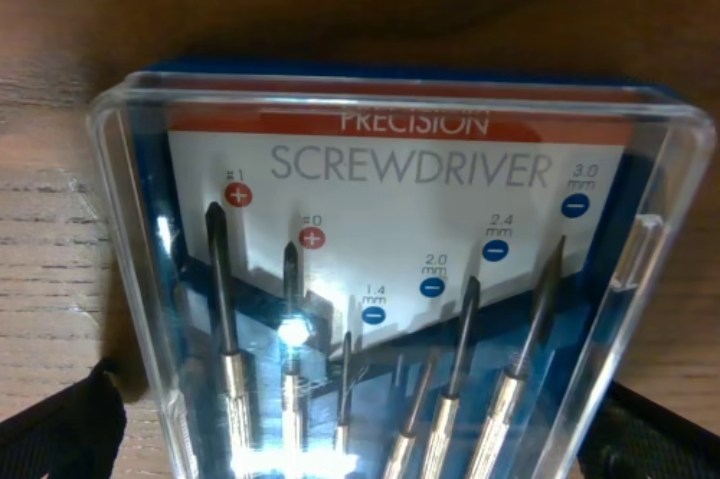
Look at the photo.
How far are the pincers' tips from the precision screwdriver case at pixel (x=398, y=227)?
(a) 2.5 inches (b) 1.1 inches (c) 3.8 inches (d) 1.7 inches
d
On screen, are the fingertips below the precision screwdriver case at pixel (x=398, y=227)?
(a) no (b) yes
b
